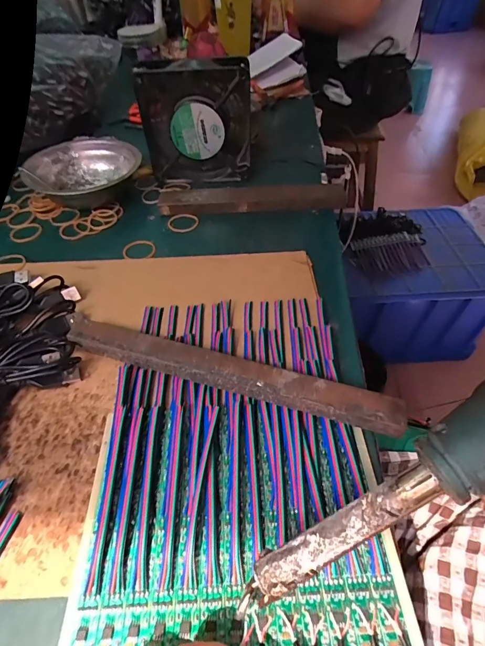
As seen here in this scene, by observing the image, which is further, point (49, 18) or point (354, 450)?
point (49, 18)

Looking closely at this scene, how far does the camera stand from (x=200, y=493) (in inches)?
8.05

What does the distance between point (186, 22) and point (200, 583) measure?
921mm

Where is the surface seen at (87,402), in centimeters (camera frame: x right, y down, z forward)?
(-10.7, 5.6, 24.6)

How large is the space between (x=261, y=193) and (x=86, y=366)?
0.836ft

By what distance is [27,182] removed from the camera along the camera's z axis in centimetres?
37.4

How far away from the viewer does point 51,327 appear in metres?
0.275

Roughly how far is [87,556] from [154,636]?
0.168ft

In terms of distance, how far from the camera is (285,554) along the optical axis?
146mm

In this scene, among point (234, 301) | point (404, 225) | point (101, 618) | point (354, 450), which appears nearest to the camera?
point (101, 618)

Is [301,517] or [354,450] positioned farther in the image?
[354,450]

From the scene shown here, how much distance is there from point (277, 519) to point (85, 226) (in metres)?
0.346

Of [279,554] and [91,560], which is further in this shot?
[91,560]

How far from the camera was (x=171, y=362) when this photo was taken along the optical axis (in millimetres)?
244

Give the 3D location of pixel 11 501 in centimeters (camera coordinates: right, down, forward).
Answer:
(-13.4, 10.4, 20.5)

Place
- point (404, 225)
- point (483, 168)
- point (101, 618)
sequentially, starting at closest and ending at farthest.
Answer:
point (101, 618)
point (404, 225)
point (483, 168)

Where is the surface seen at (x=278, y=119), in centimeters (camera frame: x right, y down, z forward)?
(5.7, -31.7, 55.0)

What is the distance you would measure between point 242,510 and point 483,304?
101.2cm

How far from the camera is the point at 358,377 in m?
0.253

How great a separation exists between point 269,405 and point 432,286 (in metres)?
0.865

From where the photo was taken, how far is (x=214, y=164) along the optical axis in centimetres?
43.4

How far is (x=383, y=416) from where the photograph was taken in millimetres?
210

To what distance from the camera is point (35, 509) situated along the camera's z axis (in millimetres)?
202
